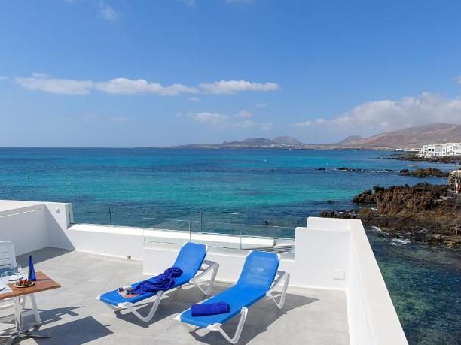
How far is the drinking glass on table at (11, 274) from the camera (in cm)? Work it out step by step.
Edge pixels: (2, 276), (26, 276)
Actual span ~ 30.1 cm
Span in the image = 26 - 2 = 24 px
Focal length ~ 380 px
Depth = focal length * actual span / span in the image = 380 * 30.1 / 24 = 476.6 cm
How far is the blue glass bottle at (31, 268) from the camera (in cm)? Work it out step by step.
Edge pixels: (30, 254), (32, 282)
Actual span ~ 32.9 cm
Span in the image = sqrt((32 - 30)**2 + (282 - 254)**2) = 28 px
Depth = focal length * actual span / span in the image = 380 * 32.9 / 28 = 446.5 cm
